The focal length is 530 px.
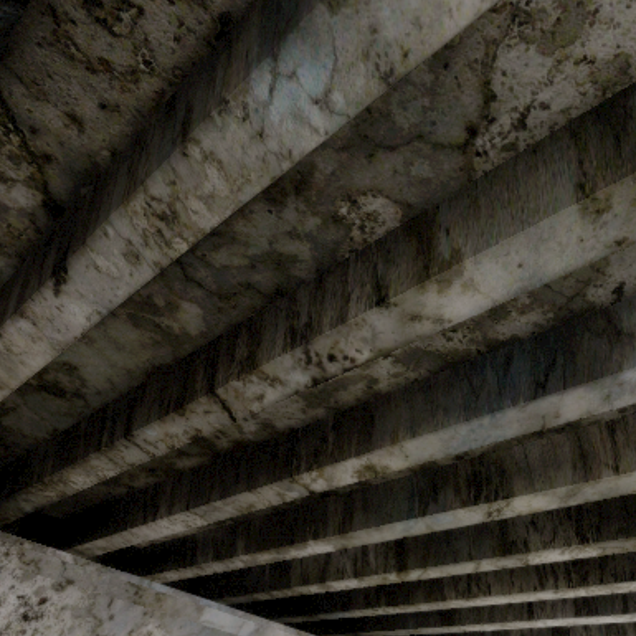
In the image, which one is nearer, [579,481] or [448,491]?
[579,481]

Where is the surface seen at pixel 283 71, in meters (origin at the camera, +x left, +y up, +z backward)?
(0.05, 0.38, -0.85)

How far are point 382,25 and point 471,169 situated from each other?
409 millimetres

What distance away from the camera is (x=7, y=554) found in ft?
8.10

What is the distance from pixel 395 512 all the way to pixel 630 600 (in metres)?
1.60

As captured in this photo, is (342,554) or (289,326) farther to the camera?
(342,554)

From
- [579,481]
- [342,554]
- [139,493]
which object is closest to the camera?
[579,481]

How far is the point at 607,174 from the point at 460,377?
31.8 inches

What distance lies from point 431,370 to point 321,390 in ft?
1.31

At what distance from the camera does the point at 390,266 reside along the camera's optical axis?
1213mm

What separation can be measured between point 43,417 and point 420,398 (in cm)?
159

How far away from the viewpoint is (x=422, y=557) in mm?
2571

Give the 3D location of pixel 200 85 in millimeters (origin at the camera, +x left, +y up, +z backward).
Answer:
(207, 423, -1002)

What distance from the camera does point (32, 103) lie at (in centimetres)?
118

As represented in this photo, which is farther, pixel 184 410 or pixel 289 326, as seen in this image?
pixel 184 410

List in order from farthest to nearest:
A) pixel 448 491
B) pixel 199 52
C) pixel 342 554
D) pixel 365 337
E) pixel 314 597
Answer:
pixel 314 597 → pixel 342 554 → pixel 448 491 → pixel 365 337 → pixel 199 52

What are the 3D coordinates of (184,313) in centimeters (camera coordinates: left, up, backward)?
(39, 1, -162)

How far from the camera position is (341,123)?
2.92 ft

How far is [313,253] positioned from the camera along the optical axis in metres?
1.35

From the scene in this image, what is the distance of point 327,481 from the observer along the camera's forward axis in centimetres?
196

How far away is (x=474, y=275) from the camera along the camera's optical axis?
3.55 ft

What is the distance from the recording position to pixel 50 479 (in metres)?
2.37

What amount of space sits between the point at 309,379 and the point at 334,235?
42 centimetres
